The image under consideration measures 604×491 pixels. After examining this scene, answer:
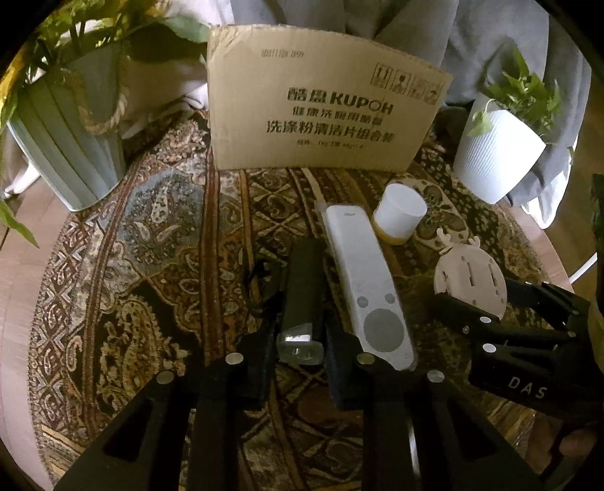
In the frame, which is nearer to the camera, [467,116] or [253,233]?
[253,233]

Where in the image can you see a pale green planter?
[64, 152]

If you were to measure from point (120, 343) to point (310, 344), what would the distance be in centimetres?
12.8

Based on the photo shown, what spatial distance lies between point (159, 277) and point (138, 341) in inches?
1.95

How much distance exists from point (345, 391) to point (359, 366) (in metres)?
0.01

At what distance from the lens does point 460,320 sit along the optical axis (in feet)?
0.35

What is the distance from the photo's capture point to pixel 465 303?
0.367 ft

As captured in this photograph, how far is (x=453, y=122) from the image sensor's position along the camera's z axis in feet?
1.04

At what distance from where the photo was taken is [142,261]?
5.95 inches

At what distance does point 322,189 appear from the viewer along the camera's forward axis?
0.22 meters

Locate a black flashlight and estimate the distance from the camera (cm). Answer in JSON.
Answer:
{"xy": [302, 299], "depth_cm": 10.5}

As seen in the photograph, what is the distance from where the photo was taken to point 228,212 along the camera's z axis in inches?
7.43

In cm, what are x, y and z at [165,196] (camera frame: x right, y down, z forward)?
(-12.9, -5.7, 19.2)

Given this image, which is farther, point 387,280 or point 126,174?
point 126,174

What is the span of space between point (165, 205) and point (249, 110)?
0.11m

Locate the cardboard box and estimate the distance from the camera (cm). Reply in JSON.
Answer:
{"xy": [321, 114], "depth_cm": 18.2}

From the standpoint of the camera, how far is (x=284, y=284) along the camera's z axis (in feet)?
0.38

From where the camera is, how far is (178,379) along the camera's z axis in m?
0.06

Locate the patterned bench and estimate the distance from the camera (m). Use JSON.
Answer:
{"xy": [124, 241], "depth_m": 0.158}

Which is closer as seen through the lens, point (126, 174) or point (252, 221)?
point (252, 221)

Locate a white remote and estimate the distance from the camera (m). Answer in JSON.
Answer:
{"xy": [364, 279], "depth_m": 0.156}

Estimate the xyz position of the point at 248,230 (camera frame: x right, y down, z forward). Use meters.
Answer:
(-0.040, -0.020, 0.181)
